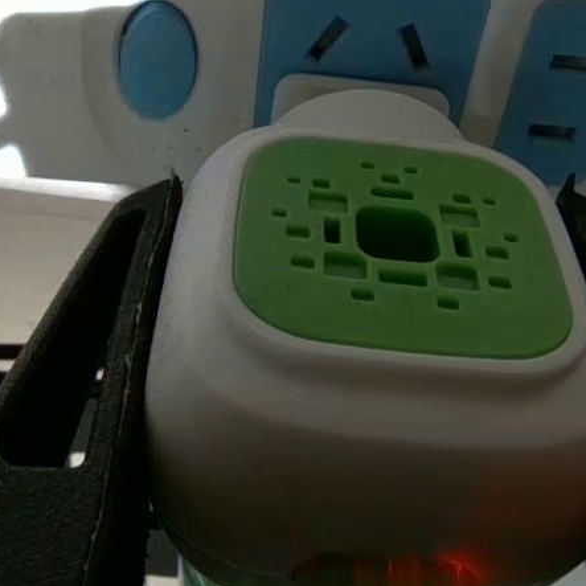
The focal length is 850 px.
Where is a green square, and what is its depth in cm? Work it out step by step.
Pixel: (457, 275)
Endpoints: (235, 231), (559, 265)
Size in the image = √((559 − 235)² + (265 − 231)²) = 326 px
True size ≈ 3.3 cm
Distance from the camera = focal length × true size / size in the image = 850 × 3.3 / 326 = 8.6 cm
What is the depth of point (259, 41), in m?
0.14
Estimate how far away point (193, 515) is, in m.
0.08
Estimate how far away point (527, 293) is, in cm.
8.4
